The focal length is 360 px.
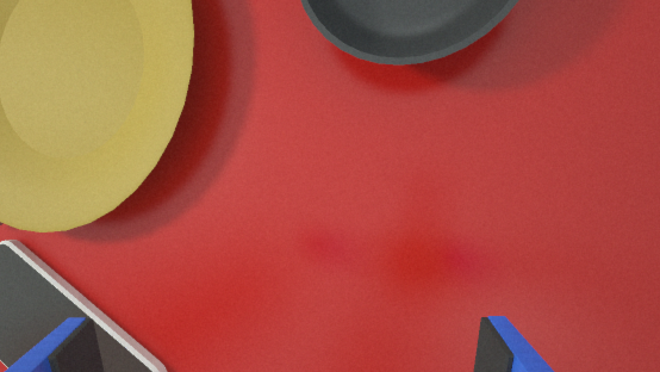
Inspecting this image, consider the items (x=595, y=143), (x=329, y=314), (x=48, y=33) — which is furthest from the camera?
(x=48, y=33)

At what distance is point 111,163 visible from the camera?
0.672 ft

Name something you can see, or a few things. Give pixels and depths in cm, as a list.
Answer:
- plate [61,88]: 22.3 cm
- phone [42,304]: 22.2 cm

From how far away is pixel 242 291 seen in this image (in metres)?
0.196

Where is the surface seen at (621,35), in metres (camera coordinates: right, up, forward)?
(0.123, 0.064, 0.152)

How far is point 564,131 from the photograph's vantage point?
15.8 centimetres

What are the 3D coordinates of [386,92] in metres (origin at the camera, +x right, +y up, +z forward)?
(0.028, 0.046, 0.176)

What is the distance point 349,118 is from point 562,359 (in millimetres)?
146

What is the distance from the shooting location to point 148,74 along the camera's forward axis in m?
0.204

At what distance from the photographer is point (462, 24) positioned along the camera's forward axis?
15.7 centimetres

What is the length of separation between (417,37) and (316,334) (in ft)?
0.510

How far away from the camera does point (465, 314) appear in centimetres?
16.8

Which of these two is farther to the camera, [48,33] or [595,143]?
[48,33]

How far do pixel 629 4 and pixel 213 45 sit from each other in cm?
19.8

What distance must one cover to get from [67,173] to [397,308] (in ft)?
0.690

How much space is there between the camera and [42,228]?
20.7cm

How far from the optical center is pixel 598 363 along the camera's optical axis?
0.155 m

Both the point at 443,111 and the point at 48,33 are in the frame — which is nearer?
the point at 443,111
